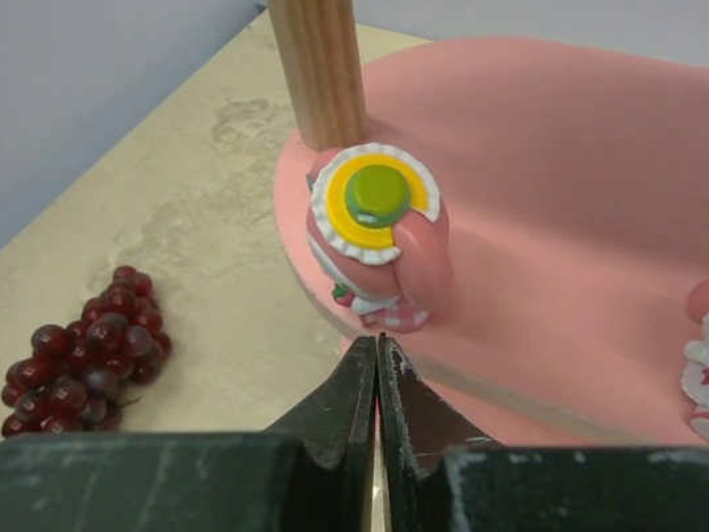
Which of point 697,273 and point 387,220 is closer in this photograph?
point 387,220

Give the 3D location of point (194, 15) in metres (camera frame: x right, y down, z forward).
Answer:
(-0.185, -0.291, 0.623)

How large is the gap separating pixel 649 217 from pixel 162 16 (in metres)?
0.569

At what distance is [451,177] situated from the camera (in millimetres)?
208

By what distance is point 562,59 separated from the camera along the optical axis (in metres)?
0.237

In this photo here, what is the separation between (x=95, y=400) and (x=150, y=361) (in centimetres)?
4.5

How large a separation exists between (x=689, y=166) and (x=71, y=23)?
0.532 meters

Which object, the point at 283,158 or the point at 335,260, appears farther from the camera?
the point at 283,158

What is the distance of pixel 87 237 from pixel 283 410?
258 mm

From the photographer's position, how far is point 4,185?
499mm

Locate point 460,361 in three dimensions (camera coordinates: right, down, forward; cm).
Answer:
(3.4, 3.0, 16.3)

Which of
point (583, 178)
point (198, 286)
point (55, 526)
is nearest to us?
point (55, 526)

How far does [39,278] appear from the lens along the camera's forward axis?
0.461 m

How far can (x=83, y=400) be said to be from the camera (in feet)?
1.052

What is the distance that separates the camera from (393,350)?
127 mm

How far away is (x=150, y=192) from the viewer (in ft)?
1.658

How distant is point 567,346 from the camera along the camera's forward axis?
161 mm

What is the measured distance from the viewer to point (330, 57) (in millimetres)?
192

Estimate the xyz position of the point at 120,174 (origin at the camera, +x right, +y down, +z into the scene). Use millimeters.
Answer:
(-229, -89, 525)

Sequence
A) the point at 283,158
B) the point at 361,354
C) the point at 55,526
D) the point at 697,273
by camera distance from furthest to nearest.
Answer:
the point at 283,158 → the point at 697,273 → the point at 361,354 → the point at 55,526

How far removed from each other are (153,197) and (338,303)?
37.6 cm

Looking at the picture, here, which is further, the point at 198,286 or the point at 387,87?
the point at 198,286

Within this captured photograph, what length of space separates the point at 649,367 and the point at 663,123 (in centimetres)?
11.2
